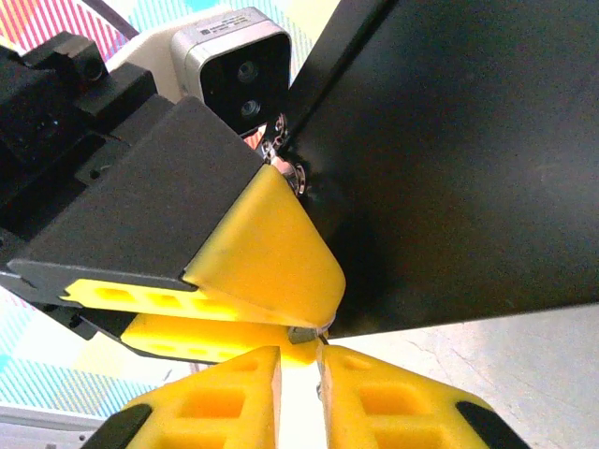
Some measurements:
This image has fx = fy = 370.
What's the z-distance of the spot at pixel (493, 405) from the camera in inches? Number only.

10.3

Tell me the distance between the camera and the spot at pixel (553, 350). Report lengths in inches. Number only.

9.8

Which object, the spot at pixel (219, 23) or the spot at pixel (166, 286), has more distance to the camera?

spot at pixel (219, 23)

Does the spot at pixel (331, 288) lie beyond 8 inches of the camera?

No

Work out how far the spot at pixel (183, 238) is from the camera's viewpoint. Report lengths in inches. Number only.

2.9

